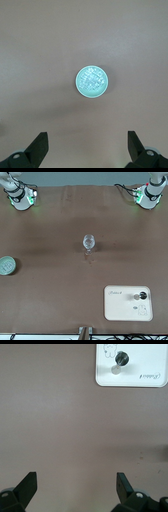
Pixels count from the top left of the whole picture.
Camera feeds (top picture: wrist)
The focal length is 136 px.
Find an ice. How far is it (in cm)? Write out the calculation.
Pixel: (91, 80)
Edges: (80, 75), (103, 83)
Span in the image = √((103 - 80)² + (83 - 75)²) = 24 px
Actual span ≈ 10.4 cm
Depth = focal length · actual span / span in the image = 136 · 10.4 / 24 = 58.9 cm
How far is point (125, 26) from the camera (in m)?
0.576
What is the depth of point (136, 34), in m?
0.581
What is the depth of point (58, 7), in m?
0.563
